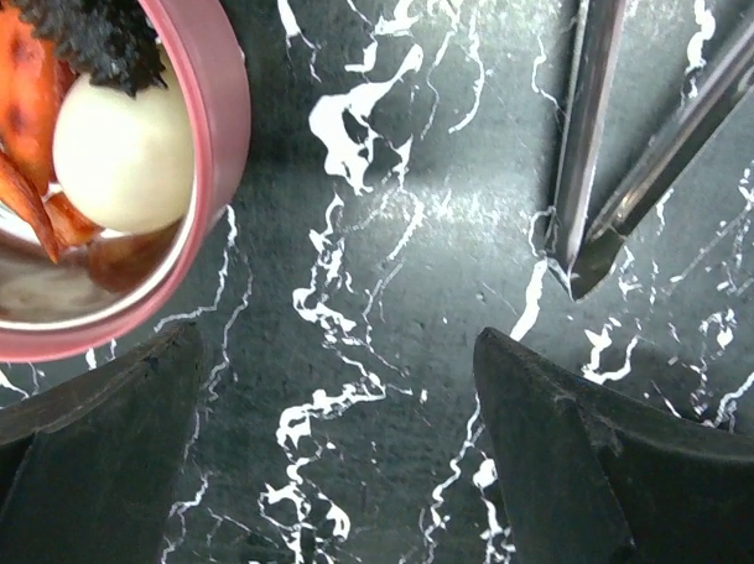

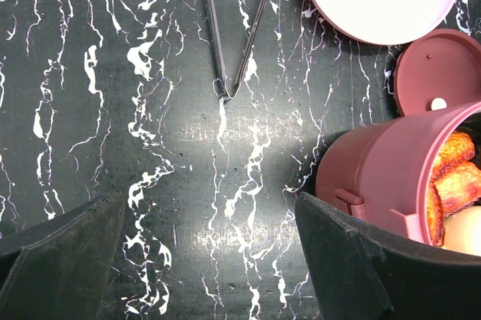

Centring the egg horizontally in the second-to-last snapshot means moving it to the right.
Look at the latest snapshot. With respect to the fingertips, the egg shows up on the right side of the frame.
